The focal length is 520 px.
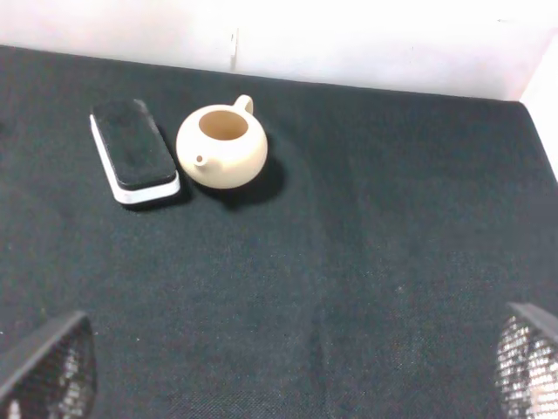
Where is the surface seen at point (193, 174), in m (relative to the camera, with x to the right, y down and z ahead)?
(-0.076, -0.035, 0.478)

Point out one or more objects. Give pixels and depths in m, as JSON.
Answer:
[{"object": "teapot", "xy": [222, 147], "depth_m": 0.466}]

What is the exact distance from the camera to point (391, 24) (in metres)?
0.590

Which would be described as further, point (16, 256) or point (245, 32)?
point (245, 32)

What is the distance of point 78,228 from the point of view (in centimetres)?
46.7

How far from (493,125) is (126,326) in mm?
458

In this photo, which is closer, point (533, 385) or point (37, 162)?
point (533, 385)

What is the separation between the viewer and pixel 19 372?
9.0 centimetres

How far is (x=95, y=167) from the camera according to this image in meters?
0.519

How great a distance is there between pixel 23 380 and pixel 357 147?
0.504 metres

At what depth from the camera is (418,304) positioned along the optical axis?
0.438 m

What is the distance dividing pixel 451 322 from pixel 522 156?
0.244 m

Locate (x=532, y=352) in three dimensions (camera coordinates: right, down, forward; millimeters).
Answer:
(52, 28, 108)

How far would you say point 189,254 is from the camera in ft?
1.497

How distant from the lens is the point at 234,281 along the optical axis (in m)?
0.441

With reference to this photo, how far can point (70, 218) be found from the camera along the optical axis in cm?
47.3

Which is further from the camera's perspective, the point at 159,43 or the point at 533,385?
the point at 159,43

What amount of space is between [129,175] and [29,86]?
0.712ft
